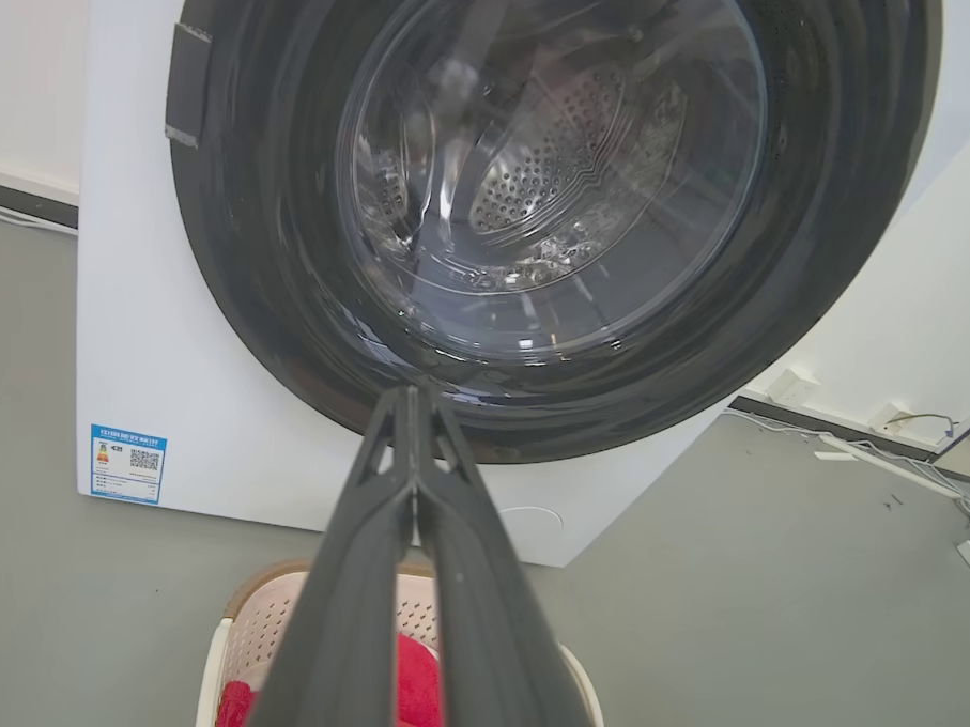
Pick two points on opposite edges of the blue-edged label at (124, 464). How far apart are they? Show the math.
True size ≈ 6.6 cm
Edge pixels: (91, 459), (162, 470)
Size in pixels = √((162 − 91)² + (470 − 459)²) = 72 px
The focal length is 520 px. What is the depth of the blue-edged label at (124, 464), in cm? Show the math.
Depth = focal length × true size ÷ size in pixels = 520 × 6.6 ÷ 72 = 47.7 cm
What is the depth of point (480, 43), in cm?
32.9
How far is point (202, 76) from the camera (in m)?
0.28
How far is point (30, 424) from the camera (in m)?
0.61
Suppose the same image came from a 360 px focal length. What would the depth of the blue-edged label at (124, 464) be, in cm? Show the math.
Depth = focal length × true size ÷ size in pixels = 360 × 6.6 ÷ 72 = 33.0 cm
